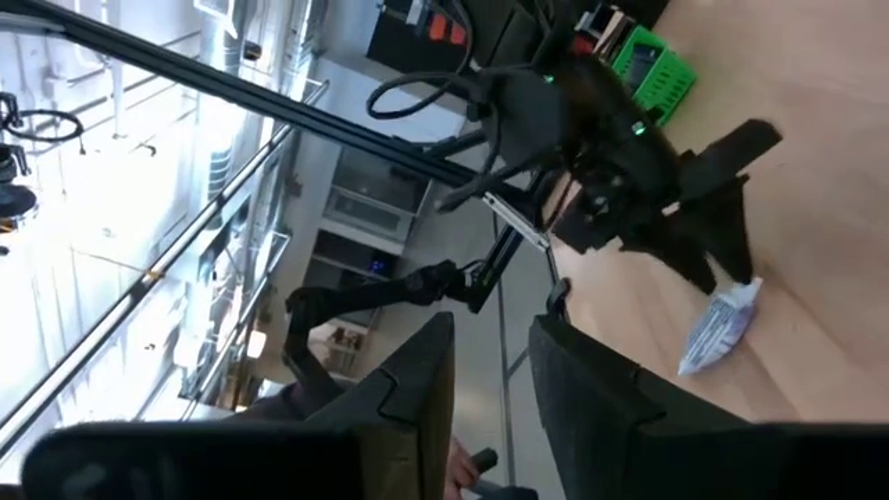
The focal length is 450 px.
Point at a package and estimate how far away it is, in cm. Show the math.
Location: (720, 328)
Opposite edges: (690, 374), (748, 284)
Size in the image = √((748 − 690)² + (374 − 284)²) = 107 px
True size ≈ 8.1 cm
Depth = focal length × true size / size in the image = 450 × 8.1 / 107 = 34.1 cm
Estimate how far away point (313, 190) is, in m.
4.880
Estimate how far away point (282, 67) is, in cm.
430.5
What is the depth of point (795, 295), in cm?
30.6
